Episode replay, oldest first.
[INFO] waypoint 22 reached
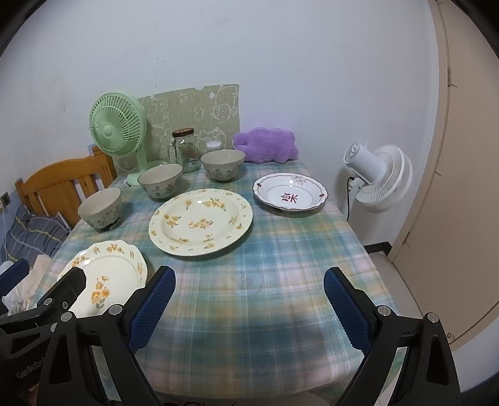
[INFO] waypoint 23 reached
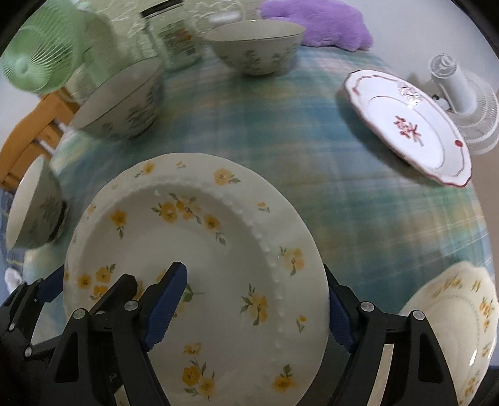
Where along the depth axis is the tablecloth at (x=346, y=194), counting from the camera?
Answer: About 14.1 centimeters.
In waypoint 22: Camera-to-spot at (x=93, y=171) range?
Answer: About 66.2 centimeters.
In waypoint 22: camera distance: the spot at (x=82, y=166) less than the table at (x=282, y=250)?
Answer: No.
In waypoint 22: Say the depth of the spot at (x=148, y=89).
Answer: About 56.4 centimeters.
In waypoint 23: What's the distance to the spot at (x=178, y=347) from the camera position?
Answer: About 10.1 centimeters.
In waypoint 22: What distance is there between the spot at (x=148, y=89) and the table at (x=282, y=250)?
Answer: About 69.9 centimeters.
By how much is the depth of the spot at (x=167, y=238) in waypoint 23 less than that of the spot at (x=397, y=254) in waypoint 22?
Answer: 90.2 centimeters.
